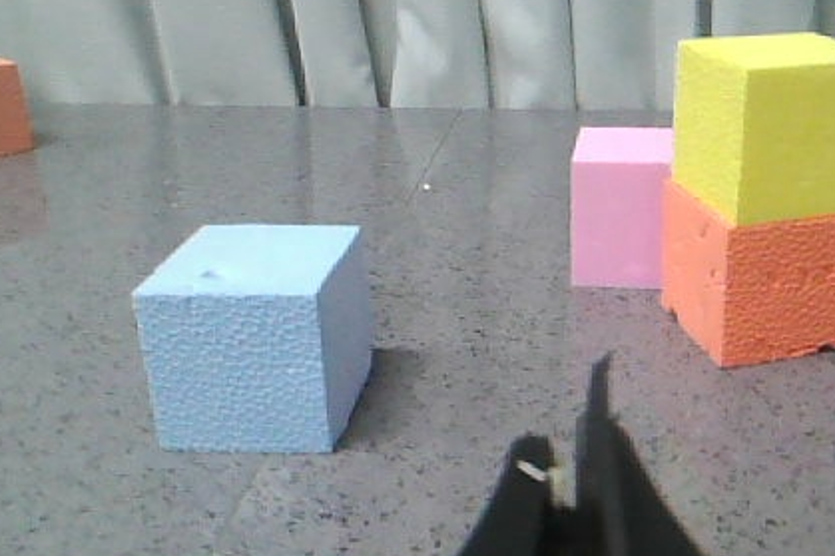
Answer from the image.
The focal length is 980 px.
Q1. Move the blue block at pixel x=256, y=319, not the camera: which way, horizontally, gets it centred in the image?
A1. Right.

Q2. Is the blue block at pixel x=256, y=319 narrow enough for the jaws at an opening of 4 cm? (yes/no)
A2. No.

